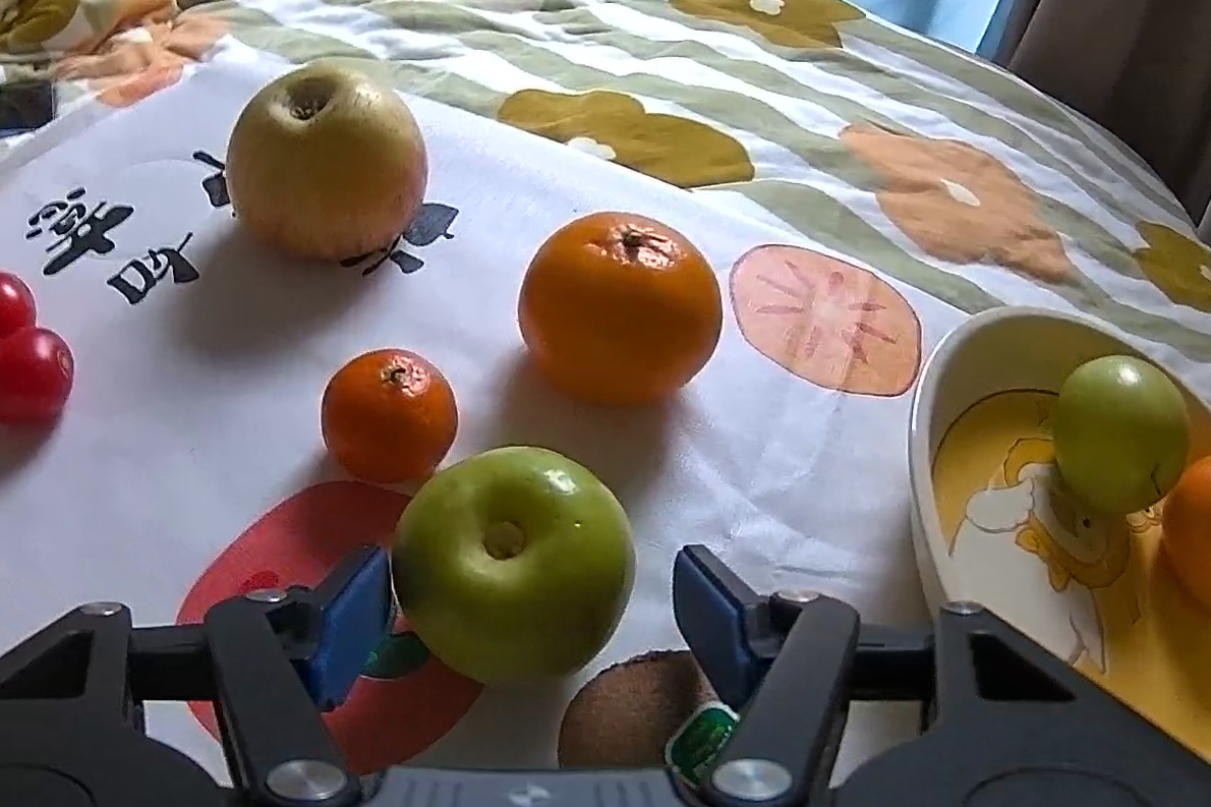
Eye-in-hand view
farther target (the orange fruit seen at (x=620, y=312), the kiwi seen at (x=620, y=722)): The orange fruit
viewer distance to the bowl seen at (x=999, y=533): 20cm
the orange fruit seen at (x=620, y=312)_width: 6cm
